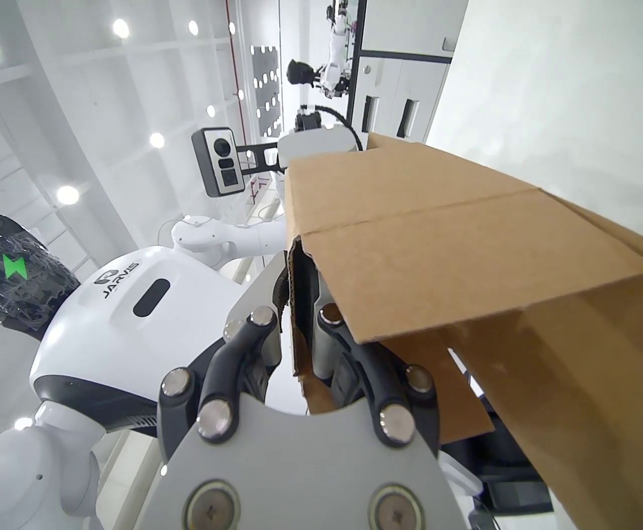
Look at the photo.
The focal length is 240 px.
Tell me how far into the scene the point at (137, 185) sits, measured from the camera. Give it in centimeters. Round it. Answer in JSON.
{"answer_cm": 395}

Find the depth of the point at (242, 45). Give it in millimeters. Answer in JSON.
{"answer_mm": 5551}

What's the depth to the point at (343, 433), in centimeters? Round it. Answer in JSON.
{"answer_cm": 6}

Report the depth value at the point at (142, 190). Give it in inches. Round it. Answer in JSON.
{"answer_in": 159}

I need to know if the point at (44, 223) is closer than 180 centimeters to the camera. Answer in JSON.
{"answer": false}

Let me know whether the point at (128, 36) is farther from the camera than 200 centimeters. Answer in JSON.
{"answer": true}

